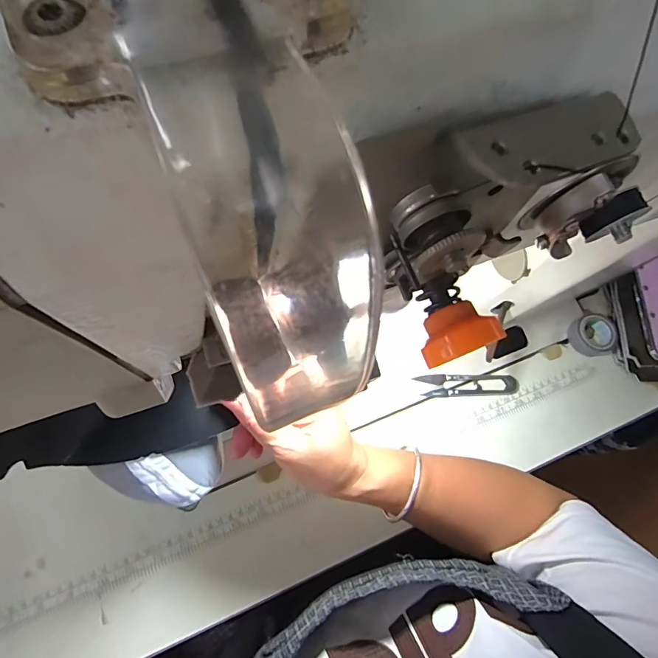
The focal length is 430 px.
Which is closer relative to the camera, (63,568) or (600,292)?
(63,568)

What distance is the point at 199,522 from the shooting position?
0.423 meters

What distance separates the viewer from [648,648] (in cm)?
22.6

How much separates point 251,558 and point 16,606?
0.205 metres

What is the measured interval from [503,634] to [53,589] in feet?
1.248

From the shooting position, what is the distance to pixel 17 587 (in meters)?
0.389

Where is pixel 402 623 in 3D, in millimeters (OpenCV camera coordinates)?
(50, 201, 297)

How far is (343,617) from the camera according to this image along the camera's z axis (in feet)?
1.003

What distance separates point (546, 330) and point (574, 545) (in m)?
0.274

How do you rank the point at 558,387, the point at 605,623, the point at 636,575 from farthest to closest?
the point at 558,387
the point at 636,575
the point at 605,623

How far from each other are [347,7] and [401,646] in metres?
0.342

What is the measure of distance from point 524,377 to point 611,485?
0.304m

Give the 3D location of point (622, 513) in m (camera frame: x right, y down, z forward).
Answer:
(0.433, 0.271, 0.641)

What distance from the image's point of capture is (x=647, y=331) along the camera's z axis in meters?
0.497

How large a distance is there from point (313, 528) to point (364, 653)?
151mm

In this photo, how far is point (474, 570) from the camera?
1.041 feet

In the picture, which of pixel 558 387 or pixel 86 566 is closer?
pixel 86 566

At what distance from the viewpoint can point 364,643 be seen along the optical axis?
11.43 inches

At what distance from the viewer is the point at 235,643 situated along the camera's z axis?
19.20 inches

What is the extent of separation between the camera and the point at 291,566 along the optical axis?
0.416 metres

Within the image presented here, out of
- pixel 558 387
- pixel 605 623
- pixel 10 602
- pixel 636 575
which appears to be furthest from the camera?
pixel 558 387

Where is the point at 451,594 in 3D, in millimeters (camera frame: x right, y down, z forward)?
(82, 178, 291)

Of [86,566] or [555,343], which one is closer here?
[86,566]
